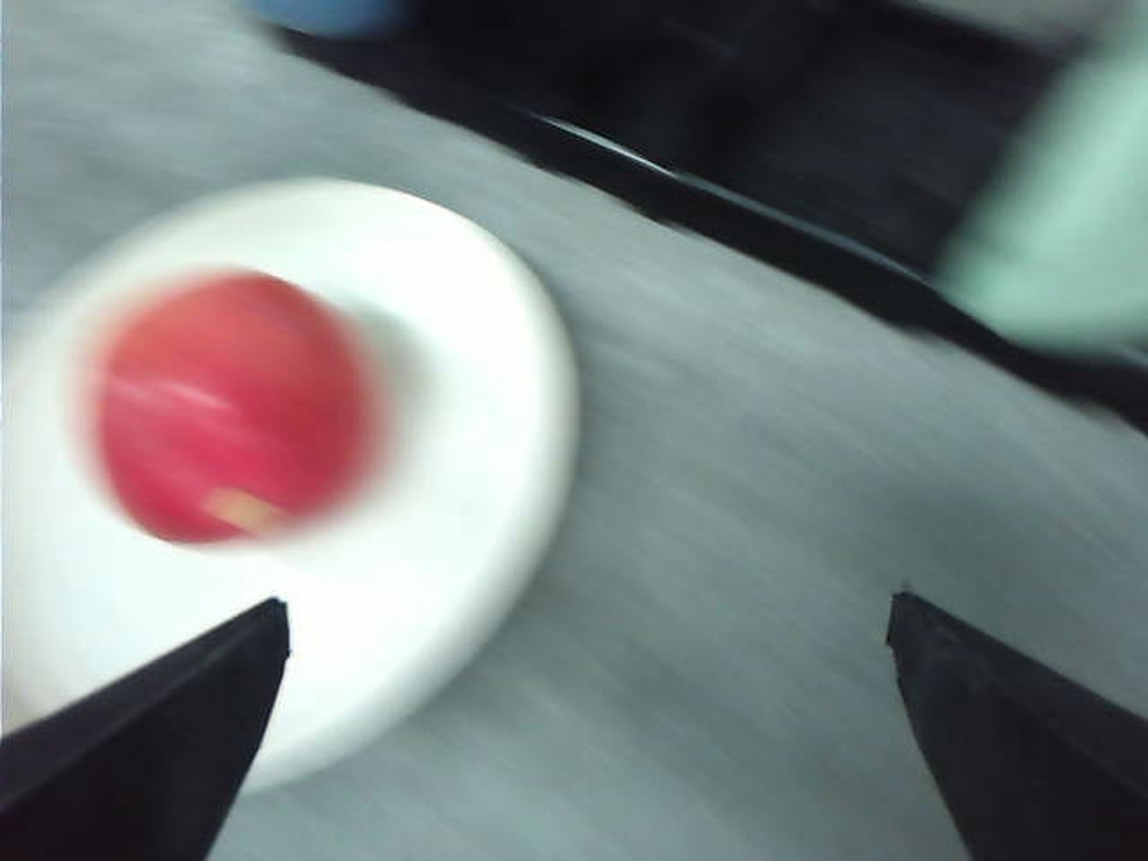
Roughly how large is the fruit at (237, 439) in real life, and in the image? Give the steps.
Physical span ~ 6.9 cm
Edge pixels: (216, 274), (250, 533)
Apparent span = sqrt((250 - 216)**2 + (533 - 274)**2) = 261 px
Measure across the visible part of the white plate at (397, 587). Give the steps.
Physical span ~ 19.8 cm
Edge pixels: (289, 182), (289, 777)
Apparent span = 777 - 182 = 595 px
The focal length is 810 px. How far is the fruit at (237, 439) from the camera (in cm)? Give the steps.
Distance = focal length * physical span / apparent span = 810 * 6.9 / 261 = 21.4 cm
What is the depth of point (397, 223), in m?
0.283
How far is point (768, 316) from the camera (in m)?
0.261
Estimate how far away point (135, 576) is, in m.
0.261
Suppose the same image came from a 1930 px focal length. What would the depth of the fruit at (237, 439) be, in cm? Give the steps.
Distance = focal length * physical span / apparent span = 1930 * 6.9 / 261 = 51.0 cm
